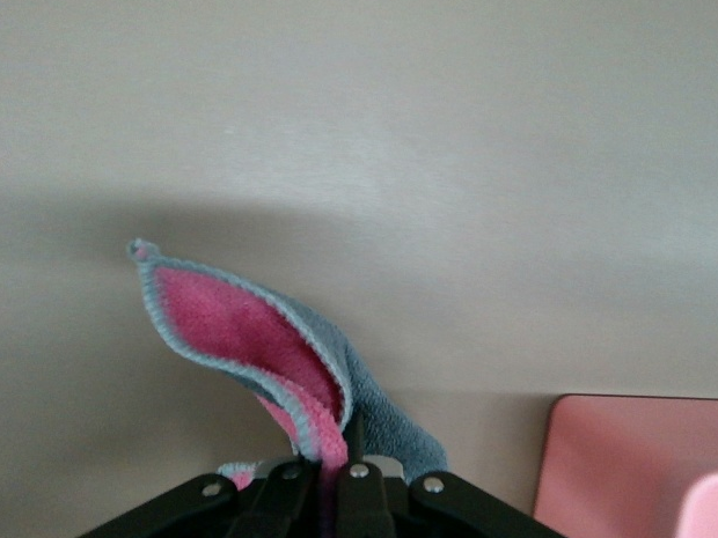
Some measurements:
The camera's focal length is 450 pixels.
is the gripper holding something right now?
yes, it's got something soft pinched in its jaws.
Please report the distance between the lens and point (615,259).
That's 266 millimeters.
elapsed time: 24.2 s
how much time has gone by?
24.2 seconds
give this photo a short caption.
a two-tone cloth held up by a black gripper.
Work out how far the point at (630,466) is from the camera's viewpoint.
Around 201 millimeters.
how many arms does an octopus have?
eight arms
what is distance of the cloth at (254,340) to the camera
152 millimeters or so.
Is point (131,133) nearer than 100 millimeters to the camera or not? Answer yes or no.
No.
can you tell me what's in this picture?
a black gripper is holding a folded blue-grey and pink cloth over a plain pale surface, with part of a pink object at the lower right.
